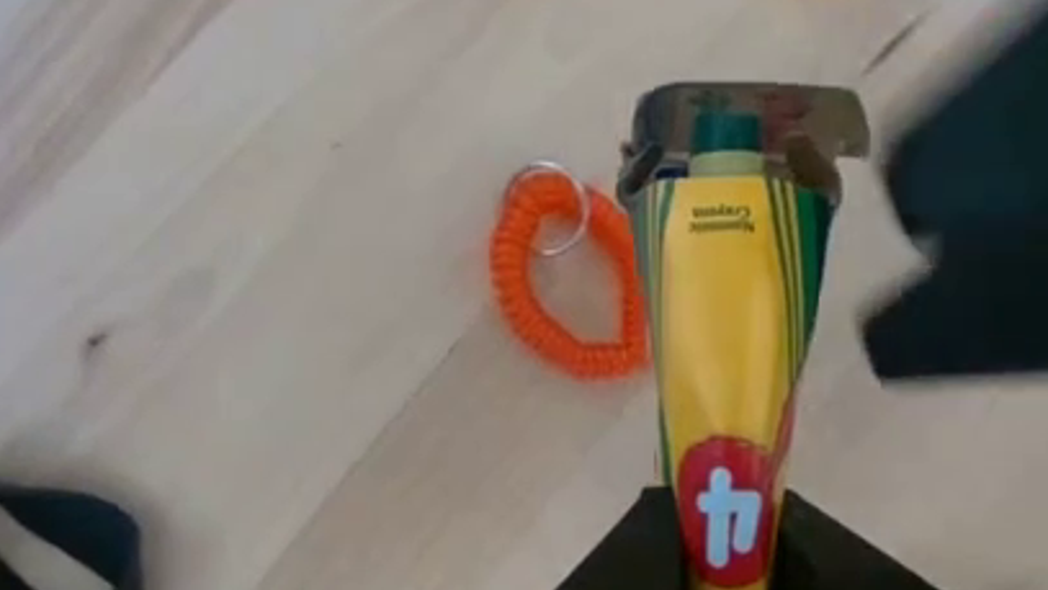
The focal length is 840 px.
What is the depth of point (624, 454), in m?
0.235
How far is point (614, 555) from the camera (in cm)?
8.3
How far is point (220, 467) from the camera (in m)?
0.204
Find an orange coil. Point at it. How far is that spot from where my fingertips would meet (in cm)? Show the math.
Where the fingertips would meet: at (732, 528), depth ≈ 10.9 cm
Orange coil: at (542, 197), depth ≈ 21.9 cm
Ahead = object depth - fingertip depth = 21.9 - 10.9 = 11.0 cm
Right of the fingertips ≈ -3.9 cm
Down from the fingertips ≈ -6.8 cm
Distance = √(ahead² + right² + down²) = √(11.0² + (-3.9)² + (-6.8)²) = 13.5 cm
